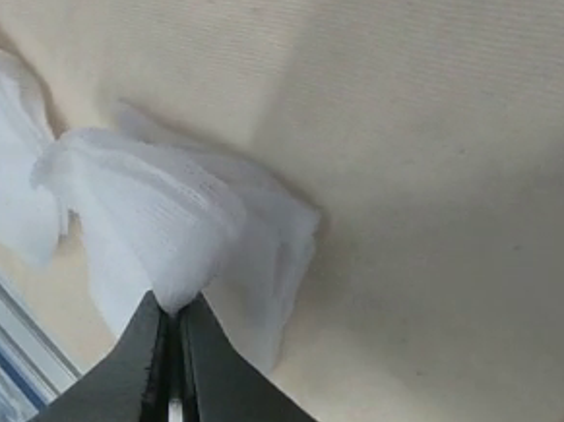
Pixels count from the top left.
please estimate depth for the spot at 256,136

approx. 13.5 centimetres

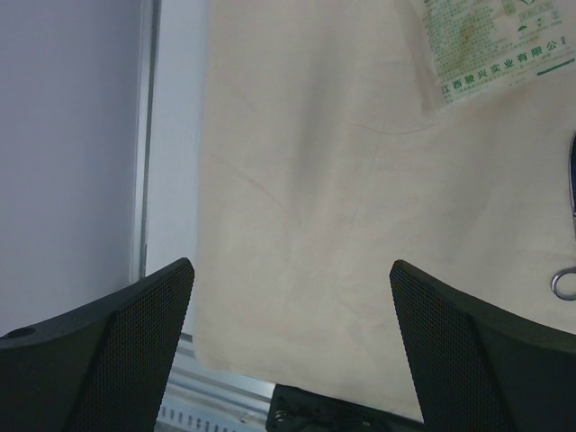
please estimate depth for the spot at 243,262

approx. 33.6 centimetres

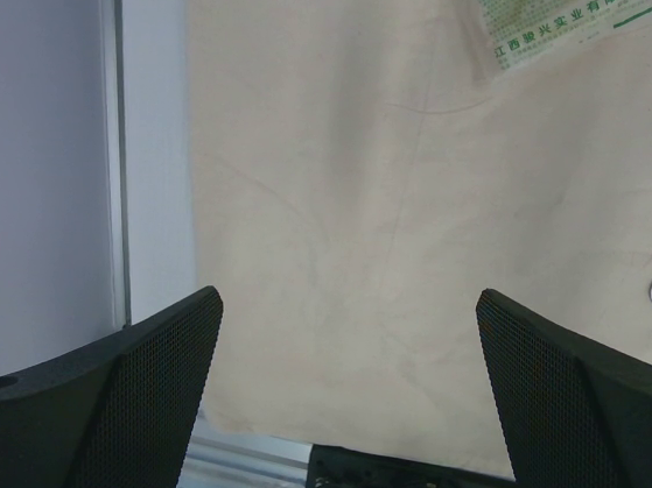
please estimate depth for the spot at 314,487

approx. 39.5 centimetres

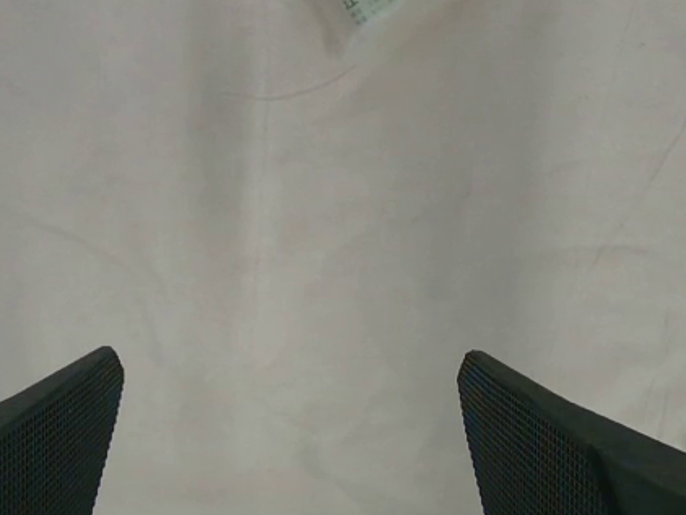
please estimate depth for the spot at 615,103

approx. 28.6 centimetres

